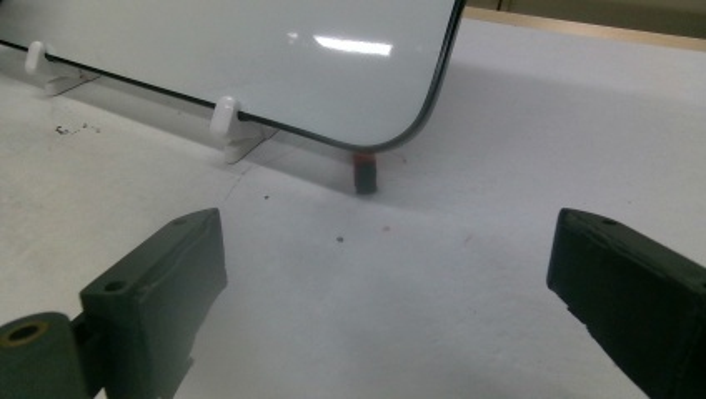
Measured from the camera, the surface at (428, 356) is 0.127 meters away.
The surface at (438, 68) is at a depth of 0.152 meters.
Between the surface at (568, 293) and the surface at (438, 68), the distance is 0.102 meters.
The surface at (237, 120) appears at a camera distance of 0.187 meters.
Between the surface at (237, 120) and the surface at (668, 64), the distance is 0.315 meters.
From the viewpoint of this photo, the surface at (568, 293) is 0.091 meters away.
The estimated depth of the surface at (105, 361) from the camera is 0.059 meters.
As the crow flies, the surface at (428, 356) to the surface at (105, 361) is 0.100 meters.
